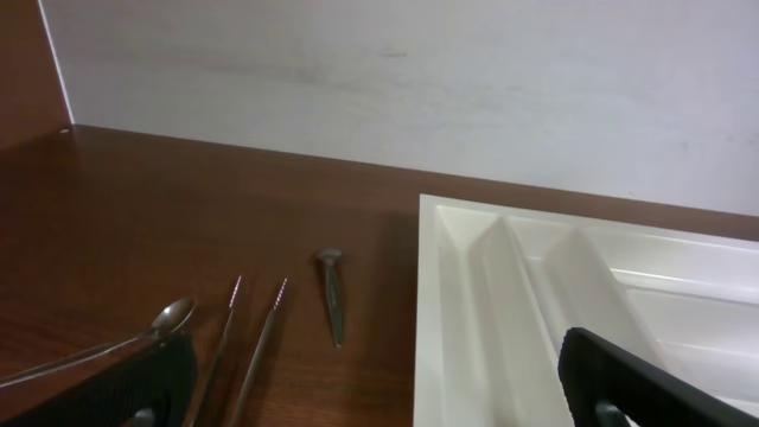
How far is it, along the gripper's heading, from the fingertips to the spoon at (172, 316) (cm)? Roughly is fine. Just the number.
17
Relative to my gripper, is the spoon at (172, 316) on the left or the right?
left
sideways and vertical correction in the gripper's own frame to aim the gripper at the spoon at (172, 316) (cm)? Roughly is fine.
left: 17, then down: 14
